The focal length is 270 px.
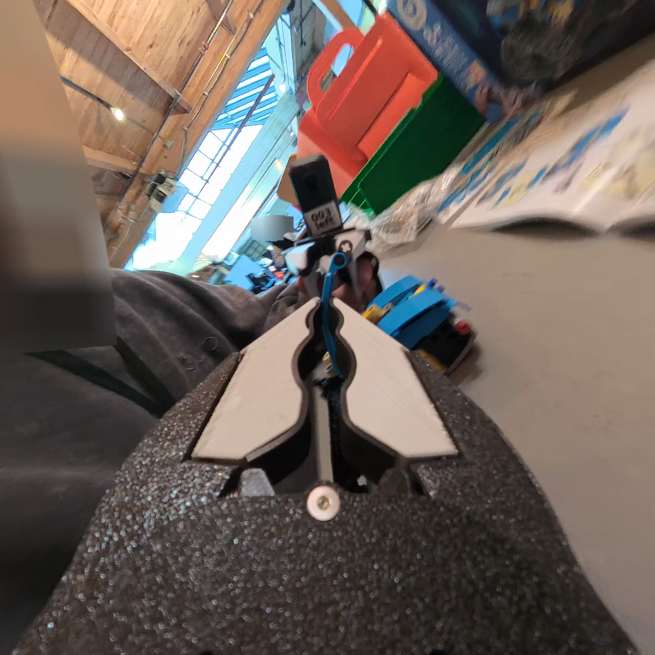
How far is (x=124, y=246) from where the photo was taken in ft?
15.57

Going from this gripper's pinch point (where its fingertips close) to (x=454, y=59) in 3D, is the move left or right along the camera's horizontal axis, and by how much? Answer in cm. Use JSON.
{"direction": "right", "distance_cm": 17.4}

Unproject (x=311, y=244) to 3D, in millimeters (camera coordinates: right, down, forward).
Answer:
(-16, -81, 268)

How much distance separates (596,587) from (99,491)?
11.45 inches

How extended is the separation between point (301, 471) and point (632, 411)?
0.21 meters

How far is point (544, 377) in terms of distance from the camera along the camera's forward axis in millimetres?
139

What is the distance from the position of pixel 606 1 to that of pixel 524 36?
7.5 centimetres

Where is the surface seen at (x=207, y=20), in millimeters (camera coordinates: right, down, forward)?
(-1679, -4284, 3836)

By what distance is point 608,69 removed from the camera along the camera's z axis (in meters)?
0.27

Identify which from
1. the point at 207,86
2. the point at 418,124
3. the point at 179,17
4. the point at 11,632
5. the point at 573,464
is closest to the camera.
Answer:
the point at 573,464

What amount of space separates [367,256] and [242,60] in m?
5.86

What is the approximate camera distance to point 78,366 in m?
0.27

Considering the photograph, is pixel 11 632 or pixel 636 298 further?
pixel 11 632

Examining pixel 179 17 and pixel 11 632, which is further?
pixel 179 17

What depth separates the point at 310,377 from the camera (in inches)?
15.15

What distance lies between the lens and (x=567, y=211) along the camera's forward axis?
17.2 centimetres

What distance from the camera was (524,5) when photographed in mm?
277

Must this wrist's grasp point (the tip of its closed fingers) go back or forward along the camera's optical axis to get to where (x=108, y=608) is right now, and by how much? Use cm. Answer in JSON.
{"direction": "back", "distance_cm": 11.2}

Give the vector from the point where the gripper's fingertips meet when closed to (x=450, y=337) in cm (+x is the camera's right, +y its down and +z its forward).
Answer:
(8.0, 2.2, 2.5)

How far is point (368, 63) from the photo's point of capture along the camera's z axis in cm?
59.0

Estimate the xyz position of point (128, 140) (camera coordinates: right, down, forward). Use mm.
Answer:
(-2875, -2707, 3969)

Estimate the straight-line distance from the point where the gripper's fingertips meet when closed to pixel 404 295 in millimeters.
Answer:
75

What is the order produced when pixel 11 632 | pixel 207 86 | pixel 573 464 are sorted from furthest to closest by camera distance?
1. pixel 207 86
2. pixel 11 632
3. pixel 573 464

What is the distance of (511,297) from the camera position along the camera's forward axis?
0.19m

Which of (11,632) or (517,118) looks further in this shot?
(517,118)

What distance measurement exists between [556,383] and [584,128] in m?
0.22

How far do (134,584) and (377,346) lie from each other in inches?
3.15
